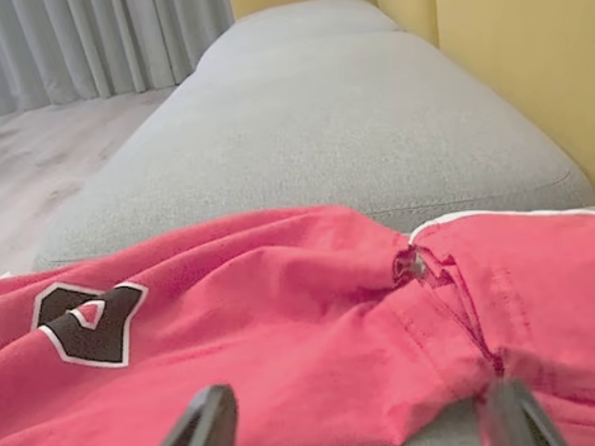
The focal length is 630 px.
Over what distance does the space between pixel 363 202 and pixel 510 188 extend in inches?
5.51

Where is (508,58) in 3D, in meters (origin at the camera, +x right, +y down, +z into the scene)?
(0.300, -0.230, 0.928)

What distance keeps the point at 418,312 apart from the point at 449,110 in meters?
0.550

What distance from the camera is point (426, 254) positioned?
0.965ft

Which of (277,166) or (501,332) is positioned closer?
(501,332)

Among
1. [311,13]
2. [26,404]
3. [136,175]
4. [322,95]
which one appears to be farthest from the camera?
[311,13]

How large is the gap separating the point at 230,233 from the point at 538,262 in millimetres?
187

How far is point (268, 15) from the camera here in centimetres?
236.8

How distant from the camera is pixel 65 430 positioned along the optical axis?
0.249 meters

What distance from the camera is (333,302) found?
1.012ft

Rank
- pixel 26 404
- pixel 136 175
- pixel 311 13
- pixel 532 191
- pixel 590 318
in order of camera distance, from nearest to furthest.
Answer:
1. pixel 590 318
2. pixel 26 404
3. pixel 532 191
4. pixel 136 175
5. pixel 311 13

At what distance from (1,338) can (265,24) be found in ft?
6.352

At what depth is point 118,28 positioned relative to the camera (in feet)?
11.709

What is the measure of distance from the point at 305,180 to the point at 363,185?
0.192 feet

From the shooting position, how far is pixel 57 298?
32.7 centimetres

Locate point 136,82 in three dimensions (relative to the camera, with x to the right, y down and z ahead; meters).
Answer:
(-0.850, -0.725, 3.648)

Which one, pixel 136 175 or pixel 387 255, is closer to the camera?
pixel 387 255

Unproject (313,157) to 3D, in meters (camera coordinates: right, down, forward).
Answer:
(0.018, -0.063, 0.657)

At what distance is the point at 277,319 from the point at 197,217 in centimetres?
31.0

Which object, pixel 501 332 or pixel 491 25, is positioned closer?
pixel 501 332

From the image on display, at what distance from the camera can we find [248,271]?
0.321 m

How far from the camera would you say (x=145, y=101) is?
3.278 meters

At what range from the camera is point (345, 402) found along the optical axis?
0.753 ft
